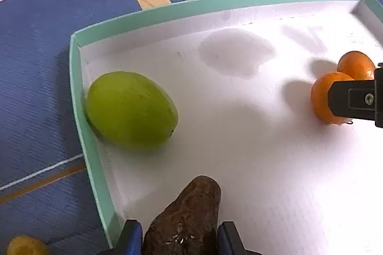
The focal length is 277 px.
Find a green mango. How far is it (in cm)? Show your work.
Position in the image: (131, 110)
Edge pixels: (87, 90), (173, 132)
Size in pixels = √((173 - 87)² + (132 - 90)²) = 96 px
Real size ≈ 5.0 cm
Distance from the camera = focal length · real size / size in pixels = 277 · 5.0 / 96 = 14.4 cm
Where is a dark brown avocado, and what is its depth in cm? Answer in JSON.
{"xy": [182, 243], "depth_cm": 10.9}
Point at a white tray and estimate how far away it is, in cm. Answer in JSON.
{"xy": [91, 125], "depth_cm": 14.3}
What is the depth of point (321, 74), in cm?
18.4
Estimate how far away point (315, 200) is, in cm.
14.6
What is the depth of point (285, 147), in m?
0.159
